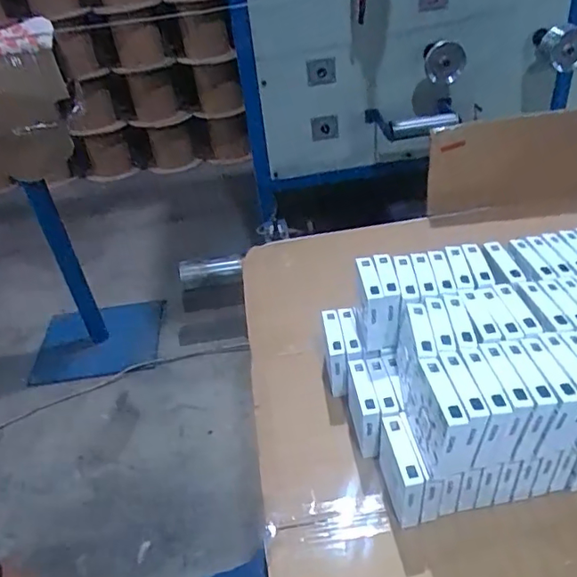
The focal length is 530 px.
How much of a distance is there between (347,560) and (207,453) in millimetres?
1051

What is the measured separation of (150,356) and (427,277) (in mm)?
1511

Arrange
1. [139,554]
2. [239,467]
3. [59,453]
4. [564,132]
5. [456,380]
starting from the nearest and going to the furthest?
[456,380] → [564,132] → [139,554] → [239,467] → [59,453]

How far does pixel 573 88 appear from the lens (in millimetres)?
1694

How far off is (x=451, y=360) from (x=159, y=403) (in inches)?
52.46

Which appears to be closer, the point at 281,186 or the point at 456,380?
the point at 456,380

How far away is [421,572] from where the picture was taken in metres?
0.541

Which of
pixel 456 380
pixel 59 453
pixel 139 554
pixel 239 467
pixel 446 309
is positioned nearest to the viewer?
pixel 456 380

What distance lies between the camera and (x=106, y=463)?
158.9 cm

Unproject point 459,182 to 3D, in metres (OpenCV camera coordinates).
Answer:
(0.343, -0.212, 1.063)

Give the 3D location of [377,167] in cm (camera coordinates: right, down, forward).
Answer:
(31.6, -42.6, 186.8)

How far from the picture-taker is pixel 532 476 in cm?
56.3

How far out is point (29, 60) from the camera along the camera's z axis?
1.264 metres

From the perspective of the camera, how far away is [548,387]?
498 mm

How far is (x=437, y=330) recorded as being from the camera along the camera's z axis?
1.897 feet

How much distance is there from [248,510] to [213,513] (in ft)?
0.325

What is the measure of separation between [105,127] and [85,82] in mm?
373

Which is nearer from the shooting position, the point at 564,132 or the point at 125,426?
the point at 564,132

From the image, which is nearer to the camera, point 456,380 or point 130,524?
point 456,380

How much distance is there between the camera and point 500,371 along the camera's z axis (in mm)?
522

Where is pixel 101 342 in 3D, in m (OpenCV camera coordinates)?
(-0.692, 0.200, 1.962)

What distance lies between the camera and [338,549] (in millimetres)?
570

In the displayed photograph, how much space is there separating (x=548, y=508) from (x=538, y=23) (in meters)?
1.529
